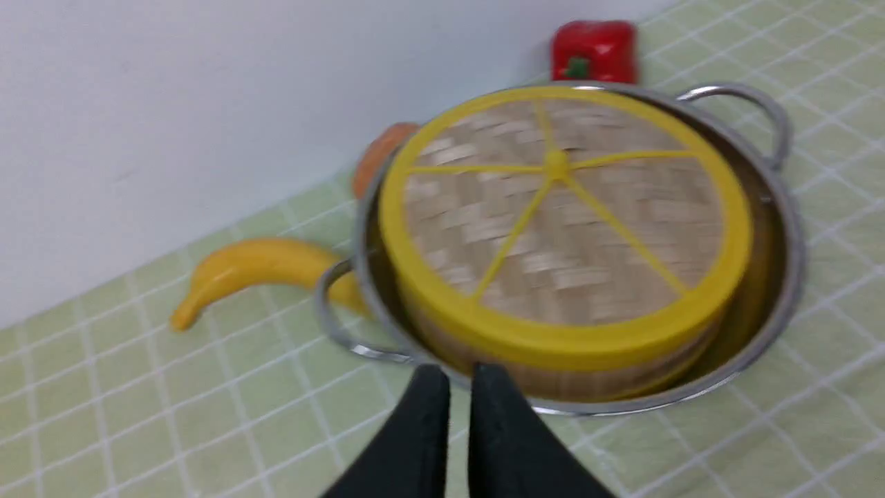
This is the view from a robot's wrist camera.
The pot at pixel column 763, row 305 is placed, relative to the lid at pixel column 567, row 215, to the right in this shot.
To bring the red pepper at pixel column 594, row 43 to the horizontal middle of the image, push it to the left.
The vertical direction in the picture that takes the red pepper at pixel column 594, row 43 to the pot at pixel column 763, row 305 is down.
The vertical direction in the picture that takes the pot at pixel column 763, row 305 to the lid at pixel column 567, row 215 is up.
